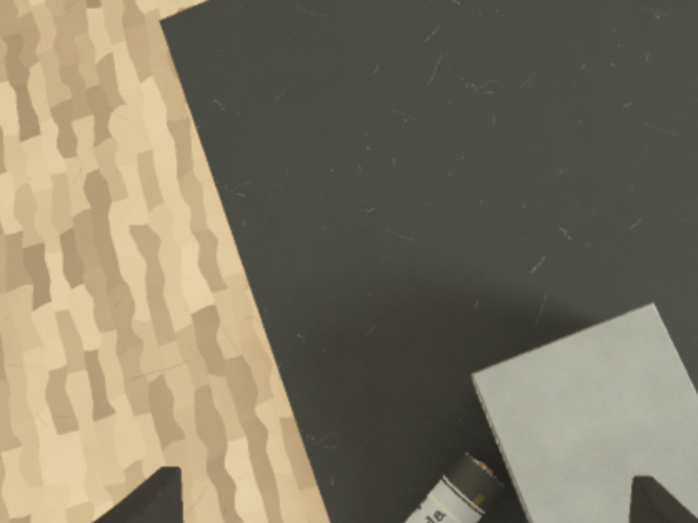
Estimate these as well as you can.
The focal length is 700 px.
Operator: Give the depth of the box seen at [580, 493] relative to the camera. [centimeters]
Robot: 27.1
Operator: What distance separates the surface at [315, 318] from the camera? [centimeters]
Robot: 38.4
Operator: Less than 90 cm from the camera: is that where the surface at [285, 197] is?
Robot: Yes.
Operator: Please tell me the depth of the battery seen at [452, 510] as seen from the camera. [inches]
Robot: 12.5
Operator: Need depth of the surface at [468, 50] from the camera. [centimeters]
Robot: 41.0
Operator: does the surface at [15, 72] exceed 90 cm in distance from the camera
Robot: No.
